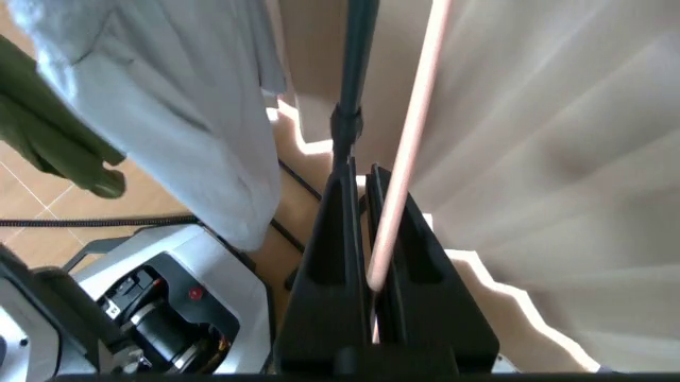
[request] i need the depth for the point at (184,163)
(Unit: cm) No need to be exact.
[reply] About 34 cm
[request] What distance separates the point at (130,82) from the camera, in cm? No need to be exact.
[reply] About 24 cm
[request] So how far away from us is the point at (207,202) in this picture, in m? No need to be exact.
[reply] About 0.42 m
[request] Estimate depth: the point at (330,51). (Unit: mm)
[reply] About 708 mm
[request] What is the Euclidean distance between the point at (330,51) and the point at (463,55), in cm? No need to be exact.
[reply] About 29 cm
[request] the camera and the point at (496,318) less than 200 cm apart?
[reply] Yes
